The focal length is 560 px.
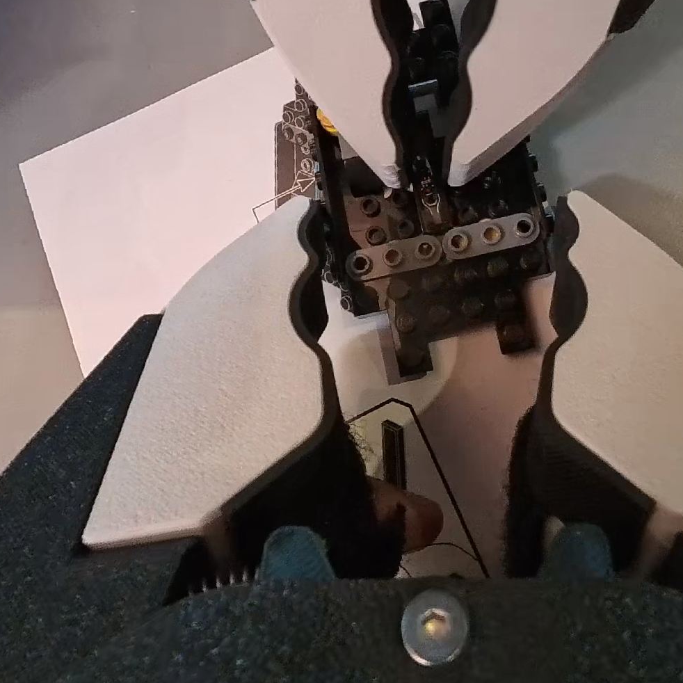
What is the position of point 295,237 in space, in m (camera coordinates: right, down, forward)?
(-0.009, -0.021, 0.111)

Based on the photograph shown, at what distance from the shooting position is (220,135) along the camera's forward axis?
161mm

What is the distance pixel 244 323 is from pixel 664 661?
0.069 metres

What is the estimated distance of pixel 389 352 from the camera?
5.68 inches

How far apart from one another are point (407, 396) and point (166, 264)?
7.5 centimetres

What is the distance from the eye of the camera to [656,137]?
130 millimetres

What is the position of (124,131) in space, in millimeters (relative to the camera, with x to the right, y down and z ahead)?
(-63, -63, 169)

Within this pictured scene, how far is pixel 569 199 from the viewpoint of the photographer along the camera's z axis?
11.0cm

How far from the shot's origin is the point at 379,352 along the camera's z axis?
0.145m

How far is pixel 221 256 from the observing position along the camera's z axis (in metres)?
0.109

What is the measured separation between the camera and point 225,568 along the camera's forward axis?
0.244ft

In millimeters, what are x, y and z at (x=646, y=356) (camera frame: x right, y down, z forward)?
(44, 2, 77)

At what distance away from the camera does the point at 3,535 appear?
7.3cm

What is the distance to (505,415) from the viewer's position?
0.136 meters
